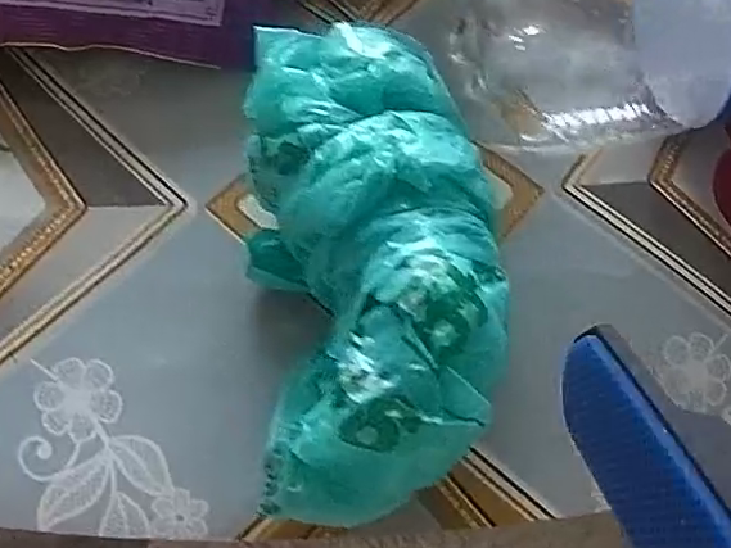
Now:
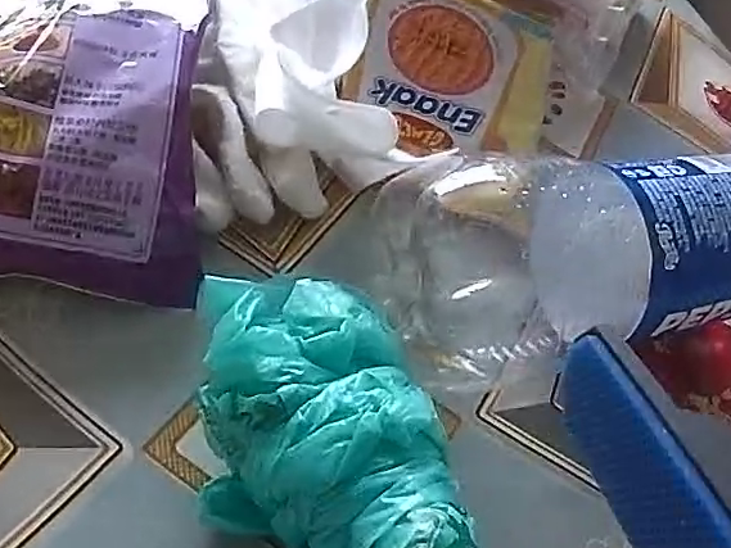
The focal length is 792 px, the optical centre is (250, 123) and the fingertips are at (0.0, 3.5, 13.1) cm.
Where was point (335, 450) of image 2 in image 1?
[346, 189]
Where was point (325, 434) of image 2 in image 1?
[339, 173]
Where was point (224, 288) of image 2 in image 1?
[271, 36]
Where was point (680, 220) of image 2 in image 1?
out of view
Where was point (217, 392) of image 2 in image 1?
[253, 137]
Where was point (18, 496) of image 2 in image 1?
[82, 252]
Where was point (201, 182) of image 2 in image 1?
out of view
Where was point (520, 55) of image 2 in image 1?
out of view
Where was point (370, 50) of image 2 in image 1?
out of view
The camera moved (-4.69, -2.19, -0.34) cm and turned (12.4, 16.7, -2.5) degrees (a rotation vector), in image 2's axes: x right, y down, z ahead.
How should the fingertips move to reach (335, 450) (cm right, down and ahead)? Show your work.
Match in image 1: (346, 189)
Lens distortion: large, but it mostly cancels out here
With the camera's turn undone = (346, 189) rotated by (-12.4, -16.7, 2.5) degrees = (105, 369)
Shift in x = 105 - 335 = -230 px
Pixels from centre = 105 - 250 = -145 px
Depth = (focal length × move right - pixels from centre × move ahead) / shift = (792 × (-4.69) - (-145) × (-0.34)) / (-230) = (-3714.48 - 49.3) / (-230) = -3763.78 / (-230) = 16.4 cm
Right of the camera ≈ 1.9 cm
Down from the camera ≈ 7.2 cm
Offset = (right, down, depth) - fingertips = (1.9, 7.2, 16.4) - (0.0, 3.5, 13.1) = (1.9, 3.7, 3.3) cm
Between the fingers? no
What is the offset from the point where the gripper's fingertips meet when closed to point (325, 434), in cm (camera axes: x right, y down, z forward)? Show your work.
Match in image 1: (339, 173)
Lens distortion: large, but it mostly cancels out here
With the camera's turn undone = (339, 173) rotated by (-12.4, -16.7, 2.5) degrees = (98, 352)
Shift in x = 98 - 325 = -227 px
Pixels from centre = 98 - 250 = -152 px
Depth = (focal length × move right - pixels from centre × move ahead) / shift = (792 × (-4.69) - (-152) × (-0.34)) / (-227) = (-3714.48 - 51.68) / (-227) = -3766.16 / (-227) = 16.6 cm
Right of the camera ≈ 1.7 cm
Down from the camera ≈ 6.9 cm
Offset = (right, down, depth) - fingertips = (1.7, 6.9, 16.6) - (0.0, 3.5, 13.1) = (1.7, 3.4, 3.5) cm
Between the fingers? no
